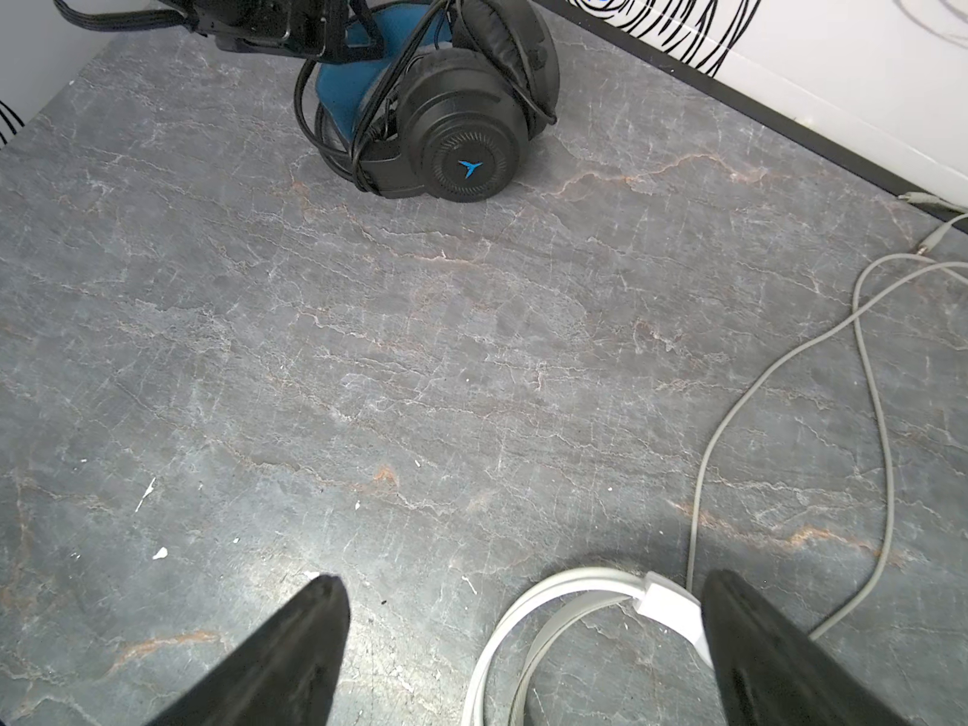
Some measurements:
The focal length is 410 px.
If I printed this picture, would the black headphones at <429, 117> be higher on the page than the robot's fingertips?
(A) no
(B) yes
(B) yes
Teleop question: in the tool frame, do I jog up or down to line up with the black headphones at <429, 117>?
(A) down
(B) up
(B) up
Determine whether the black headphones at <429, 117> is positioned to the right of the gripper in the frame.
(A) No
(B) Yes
(A) No
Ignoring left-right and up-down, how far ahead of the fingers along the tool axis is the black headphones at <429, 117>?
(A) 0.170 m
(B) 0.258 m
(B) 0.258 m
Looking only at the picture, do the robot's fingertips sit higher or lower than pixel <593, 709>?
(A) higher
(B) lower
(A) higher
